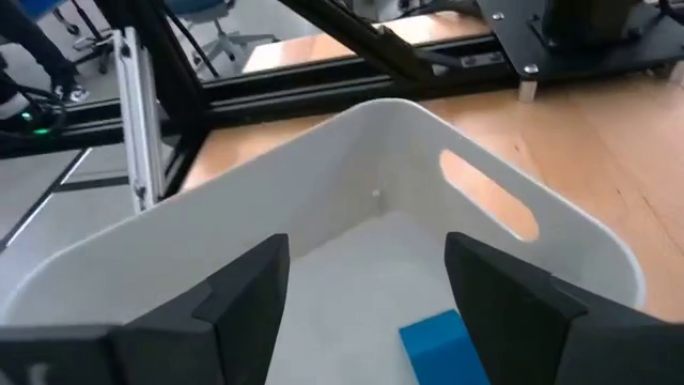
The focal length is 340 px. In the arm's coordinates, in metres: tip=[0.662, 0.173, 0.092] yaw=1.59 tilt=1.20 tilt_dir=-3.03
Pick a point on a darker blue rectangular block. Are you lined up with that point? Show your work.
Darker blue rectangular block: at (445, 344)
Where the gripper would land if it went straight down: (401, 347)
Error right in the image ~ 0.020 m
Error up in the image ~ -0.001 m
Image right, in the arm's axes = (cos(yaw), sin(yaw)) = (cos(1.59), sin(1.59)) = (-0.019, 1.000)
Image up, in the arm's axes = (-sin(yaw), cos(yaw)) = (-1.000, -0.019)
Move = error right * image right + error up * image up = 0.020 * (-0.019, 1.000) + (-0.001) * (-1.000, -0.019) = (0.001, 0.020) m
New position = tip + move = (0.662, 0.173) + (0.001, 0.020) = (0.663, 0.193) m
Distance to move = sqrt(0.001**2 + 0.020**2) = 0.02002 m
Lined up (within 0.02 m)? 0.02002 >= 0.02, so no
